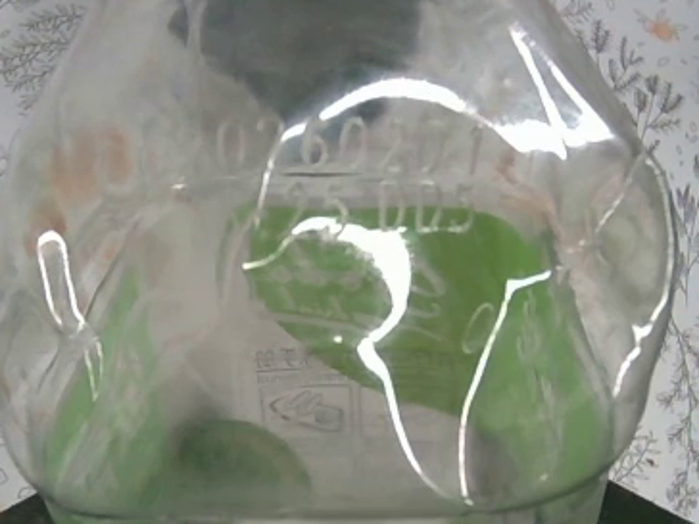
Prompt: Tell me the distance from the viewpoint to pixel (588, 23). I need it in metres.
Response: Roughly 0.484 metres from the viewpoint.

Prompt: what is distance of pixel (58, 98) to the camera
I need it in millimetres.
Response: The depth is 378 millimetres.

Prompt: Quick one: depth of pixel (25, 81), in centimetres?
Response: I'd say 39.2 centimetres.

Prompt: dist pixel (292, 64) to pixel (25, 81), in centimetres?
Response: I'd say 16.2 centimetres.

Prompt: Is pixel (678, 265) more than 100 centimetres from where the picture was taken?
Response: No.

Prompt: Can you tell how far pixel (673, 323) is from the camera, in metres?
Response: I'd say 0.411 metres.

